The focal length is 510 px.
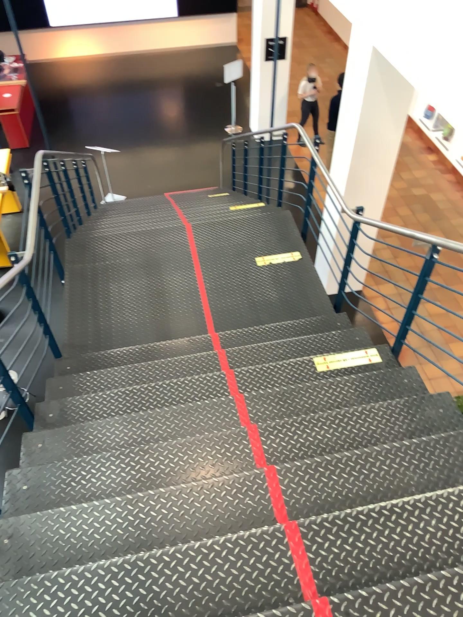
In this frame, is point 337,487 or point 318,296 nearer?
point 337,487

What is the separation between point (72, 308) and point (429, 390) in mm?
2782

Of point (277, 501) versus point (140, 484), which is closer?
point (277, 501)

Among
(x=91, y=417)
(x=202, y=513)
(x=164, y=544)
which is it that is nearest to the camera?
(x=164, y=544)

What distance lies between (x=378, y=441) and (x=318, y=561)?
75cm

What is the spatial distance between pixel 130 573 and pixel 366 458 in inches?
42.2

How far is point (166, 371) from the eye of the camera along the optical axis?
129 inches

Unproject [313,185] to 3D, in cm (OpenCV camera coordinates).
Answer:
(71, -99, 437)

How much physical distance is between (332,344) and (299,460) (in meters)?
1.32

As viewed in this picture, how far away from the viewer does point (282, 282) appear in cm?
435

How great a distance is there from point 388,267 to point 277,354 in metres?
0.90

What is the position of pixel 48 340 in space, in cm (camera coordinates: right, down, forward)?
(-126, 26, 353)

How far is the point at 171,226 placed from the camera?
498 centimetres

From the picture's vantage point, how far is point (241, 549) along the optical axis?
1759mm

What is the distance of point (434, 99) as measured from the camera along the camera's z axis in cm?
400

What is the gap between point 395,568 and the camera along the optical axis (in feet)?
5.46

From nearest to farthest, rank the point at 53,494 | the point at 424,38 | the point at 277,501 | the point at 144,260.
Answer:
1. the point at 277,501
2. the point at 53,494
3. the point at 424,38
4. the point at 144,260

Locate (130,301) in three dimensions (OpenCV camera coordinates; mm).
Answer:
(-824, -6, 4203)

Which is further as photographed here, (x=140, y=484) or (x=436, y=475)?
(x=140, y=484)

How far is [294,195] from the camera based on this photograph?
16.3 feet

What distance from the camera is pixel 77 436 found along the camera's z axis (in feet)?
8.54

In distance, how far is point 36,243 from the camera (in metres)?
3.51

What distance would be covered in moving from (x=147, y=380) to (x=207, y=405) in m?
0.57
